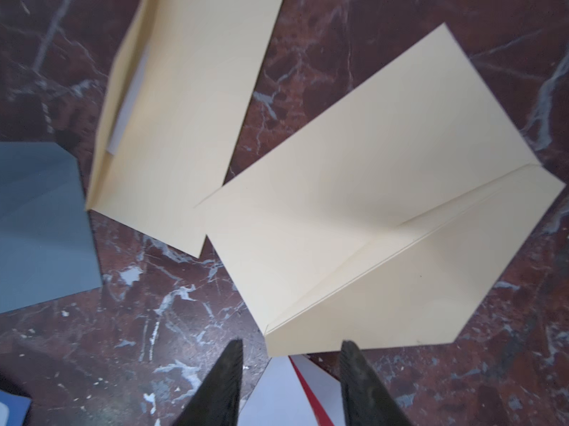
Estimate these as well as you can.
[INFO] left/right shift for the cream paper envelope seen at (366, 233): right: 5.5 cm
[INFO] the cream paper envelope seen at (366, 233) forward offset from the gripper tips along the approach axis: 8.8 cm
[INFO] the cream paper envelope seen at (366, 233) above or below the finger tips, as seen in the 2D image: above
